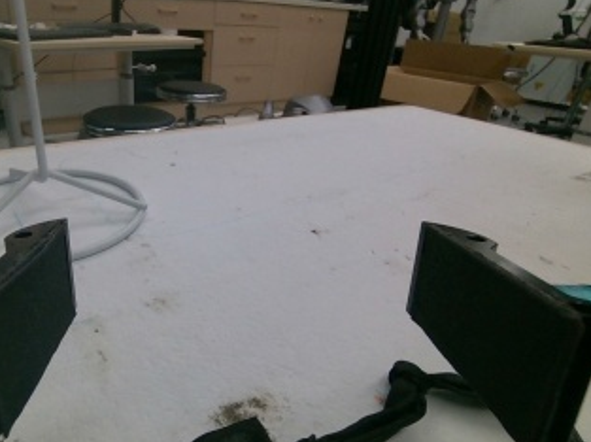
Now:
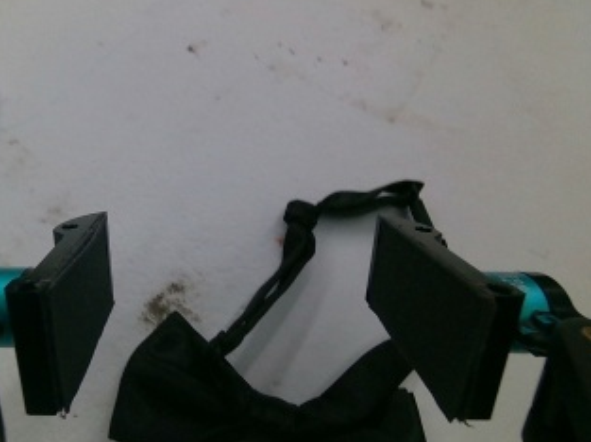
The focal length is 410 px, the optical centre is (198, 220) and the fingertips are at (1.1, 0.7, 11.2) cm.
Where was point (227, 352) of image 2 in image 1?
out of view
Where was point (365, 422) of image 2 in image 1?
out of view
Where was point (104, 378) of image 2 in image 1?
out of view
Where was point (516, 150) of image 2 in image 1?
out of view
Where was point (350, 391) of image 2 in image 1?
out of view
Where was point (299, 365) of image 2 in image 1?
out of view
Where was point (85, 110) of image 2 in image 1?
[213, 243]
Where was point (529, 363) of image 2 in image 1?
out of view
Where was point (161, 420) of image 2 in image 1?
out of view
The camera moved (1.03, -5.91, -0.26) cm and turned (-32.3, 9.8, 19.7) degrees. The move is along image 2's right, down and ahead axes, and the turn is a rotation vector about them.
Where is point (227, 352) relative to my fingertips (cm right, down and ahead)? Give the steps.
In image 1: out of view, so can't triangulate
Estimated depth ≈ 15.4 cm
Right of the camera = (x - centre x) · depth / focal length = (227 - 198) · 15.4 / 410 = 1.1 cm
Down from the camera = (y - centre y) · depth / focal length = (352 - 220) · 15.4 / 410 = 5.0 cm
From the fingertips = (right, down, depth) - fingertips = (1.1, 5.0, 15.4) - (1.1, 0.7, 11.2) = (0.0, 4.3, 4.2) cm
Is that point where the fingertips would close? no
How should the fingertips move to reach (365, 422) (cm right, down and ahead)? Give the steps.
In image 1: out of view, so can't triangulate
Estimated depth ≈ 13.9 cm
Right of the camera = (x - centre x) · depth / focal length = (365 - 198) · 13.9 / 410 = 5.7 cm
Down from the camera = (y - centre y) · depth / focal length = (422 - 220) · 13.9 / 410 = 6.8 cm
From the fingertips = (right, down, depth) - fingertips = (5.7, 6.8, 13.9) - (1.1, 0.7, 11.2) = (4.6, 6.1, 2.7) cm
Is that point where the fingertips would close? no
